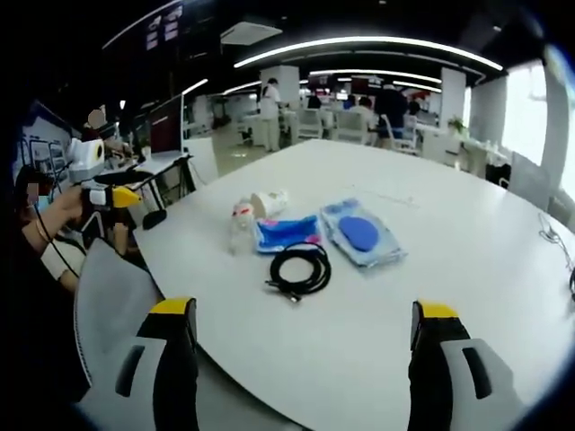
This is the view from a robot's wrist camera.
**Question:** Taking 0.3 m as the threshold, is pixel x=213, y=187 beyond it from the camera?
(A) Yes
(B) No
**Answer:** (A)

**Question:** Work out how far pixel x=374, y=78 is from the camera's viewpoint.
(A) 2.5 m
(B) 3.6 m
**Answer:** (A)

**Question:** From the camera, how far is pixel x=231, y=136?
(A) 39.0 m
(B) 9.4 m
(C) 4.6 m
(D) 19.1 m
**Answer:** (C)

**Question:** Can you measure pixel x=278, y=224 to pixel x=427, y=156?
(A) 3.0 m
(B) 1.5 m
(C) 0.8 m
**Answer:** (A)

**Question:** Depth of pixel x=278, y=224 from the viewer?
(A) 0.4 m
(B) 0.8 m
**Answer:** (A)

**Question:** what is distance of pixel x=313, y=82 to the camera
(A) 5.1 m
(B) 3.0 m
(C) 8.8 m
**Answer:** (B)

